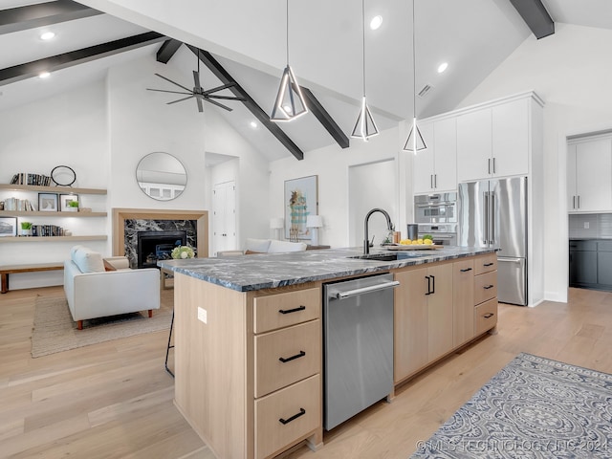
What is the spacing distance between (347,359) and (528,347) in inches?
84.0

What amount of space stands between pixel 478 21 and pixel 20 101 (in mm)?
7239

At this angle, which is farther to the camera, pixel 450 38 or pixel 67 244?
pixel 67 244

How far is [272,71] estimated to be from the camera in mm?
3588

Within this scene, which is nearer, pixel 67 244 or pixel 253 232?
pixel 67 244

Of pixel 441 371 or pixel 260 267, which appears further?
pixel 441 371

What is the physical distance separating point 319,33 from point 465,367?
350cm

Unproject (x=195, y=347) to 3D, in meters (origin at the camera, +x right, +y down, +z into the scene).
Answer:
(-0.57, 0.61, 1.70)

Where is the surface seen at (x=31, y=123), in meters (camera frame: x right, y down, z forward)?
(-4.89, -1.88, 5.82)

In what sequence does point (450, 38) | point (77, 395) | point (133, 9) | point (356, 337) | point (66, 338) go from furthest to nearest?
1. point (450, 38)
2. point (66, 338)
3. point (133, 9)
4. point (77, 395)
5. point (356, 337)

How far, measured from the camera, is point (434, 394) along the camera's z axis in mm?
2100

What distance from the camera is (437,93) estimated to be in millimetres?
5047

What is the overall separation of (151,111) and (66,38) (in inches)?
89.4

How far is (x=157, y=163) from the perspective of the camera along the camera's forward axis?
6.61 meters

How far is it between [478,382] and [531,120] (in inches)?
142

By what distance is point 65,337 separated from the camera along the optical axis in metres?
3.24

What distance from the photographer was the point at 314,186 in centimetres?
757

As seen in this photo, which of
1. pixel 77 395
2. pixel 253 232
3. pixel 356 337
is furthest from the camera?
pixel 253 232

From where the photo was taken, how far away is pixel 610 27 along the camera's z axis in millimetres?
4070

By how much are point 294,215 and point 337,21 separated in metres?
5.04

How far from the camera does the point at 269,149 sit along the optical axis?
844 centimetres

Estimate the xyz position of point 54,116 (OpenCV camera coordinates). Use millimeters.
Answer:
(-4648, -2090, 6031)

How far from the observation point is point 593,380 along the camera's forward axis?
225 cm
